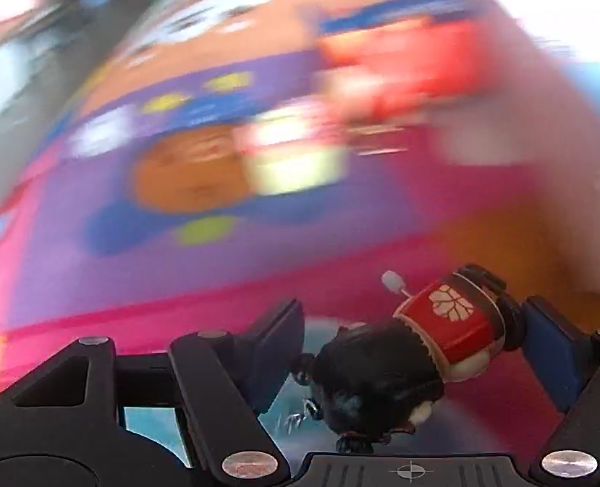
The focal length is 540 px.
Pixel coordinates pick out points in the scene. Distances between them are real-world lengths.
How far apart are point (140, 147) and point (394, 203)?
160mm

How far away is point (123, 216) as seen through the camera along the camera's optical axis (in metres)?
0.266

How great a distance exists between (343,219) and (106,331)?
0.372ft

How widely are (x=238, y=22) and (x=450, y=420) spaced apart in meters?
0.358

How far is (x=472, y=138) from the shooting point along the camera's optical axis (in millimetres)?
265

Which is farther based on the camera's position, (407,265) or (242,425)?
(407,265)

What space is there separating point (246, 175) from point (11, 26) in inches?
84.71

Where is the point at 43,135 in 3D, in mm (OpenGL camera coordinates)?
(-856, 320, -1619)

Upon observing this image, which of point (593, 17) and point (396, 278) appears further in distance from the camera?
point (593, 17)

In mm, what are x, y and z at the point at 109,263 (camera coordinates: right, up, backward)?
(-89, -11, -242)

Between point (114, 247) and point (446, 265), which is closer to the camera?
point (446, 265)

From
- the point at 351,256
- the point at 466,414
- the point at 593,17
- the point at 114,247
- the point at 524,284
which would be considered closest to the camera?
the point at 466,414

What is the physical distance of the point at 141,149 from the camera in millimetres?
310

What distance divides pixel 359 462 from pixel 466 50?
0.827 feet

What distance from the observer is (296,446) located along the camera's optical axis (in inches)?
6.41

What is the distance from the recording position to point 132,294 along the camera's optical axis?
0.737 ft

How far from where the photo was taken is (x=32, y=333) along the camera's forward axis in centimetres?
21.3

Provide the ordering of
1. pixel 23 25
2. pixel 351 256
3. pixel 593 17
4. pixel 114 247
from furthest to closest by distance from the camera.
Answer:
pixel 23 25
pixel 593 17
pixel 114 247
pixel 351 256

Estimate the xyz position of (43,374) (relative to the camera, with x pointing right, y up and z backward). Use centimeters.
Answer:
(-4.8, -2.5, -9.1)

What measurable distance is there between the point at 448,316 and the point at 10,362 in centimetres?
18.0

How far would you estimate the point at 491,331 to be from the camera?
12.1cm

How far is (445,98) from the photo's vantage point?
28.6 centimetres

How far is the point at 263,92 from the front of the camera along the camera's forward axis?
13.15 inches
